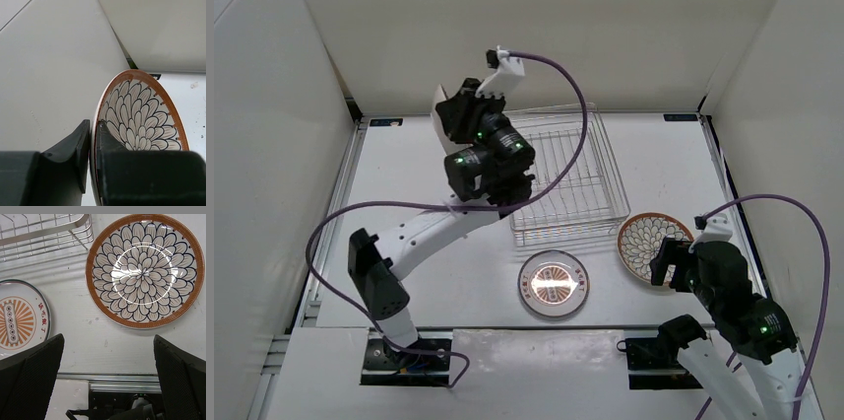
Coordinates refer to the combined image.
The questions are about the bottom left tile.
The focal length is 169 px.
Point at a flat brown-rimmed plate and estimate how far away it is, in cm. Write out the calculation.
Pixel: (144, 269)
Edge pixels: (85, 271), (203, 271)
Apparent size = 203 − 85 = 118 px
Actual size ≈ 20.6 cm
Distance = focal length × actual size ÷ apparent size = 169 × 20.6 ÷ 118 = 29.5 cm
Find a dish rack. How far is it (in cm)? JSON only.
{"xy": [33, 235], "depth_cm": 24.6}
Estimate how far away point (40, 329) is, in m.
0.346
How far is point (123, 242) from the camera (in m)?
0.319
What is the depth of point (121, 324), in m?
0.311
